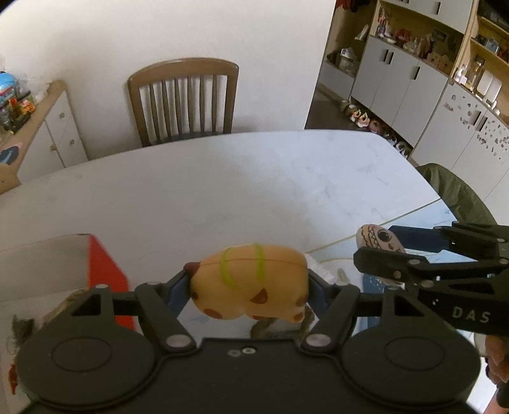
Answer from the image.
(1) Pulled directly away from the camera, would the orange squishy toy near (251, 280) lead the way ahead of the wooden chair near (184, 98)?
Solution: No.
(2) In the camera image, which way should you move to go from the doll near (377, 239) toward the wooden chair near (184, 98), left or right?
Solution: Left.
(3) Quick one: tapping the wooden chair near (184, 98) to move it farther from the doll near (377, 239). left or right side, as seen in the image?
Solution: Right.
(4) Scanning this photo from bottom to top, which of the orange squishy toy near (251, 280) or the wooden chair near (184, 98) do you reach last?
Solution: The wooden chair.
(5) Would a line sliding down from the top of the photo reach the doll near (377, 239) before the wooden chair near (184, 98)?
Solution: No.
